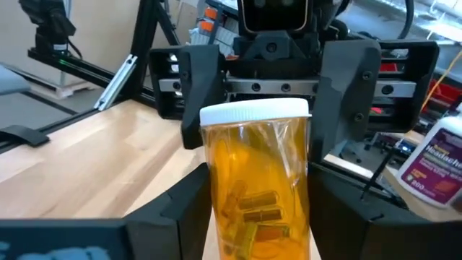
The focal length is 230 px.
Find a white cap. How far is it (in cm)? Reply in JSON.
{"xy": [271, 108], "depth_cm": 8.6}
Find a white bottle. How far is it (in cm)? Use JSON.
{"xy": [429, 176], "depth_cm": 27.6}
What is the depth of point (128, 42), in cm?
266.1
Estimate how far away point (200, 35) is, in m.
2.415
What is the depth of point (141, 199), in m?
0.323
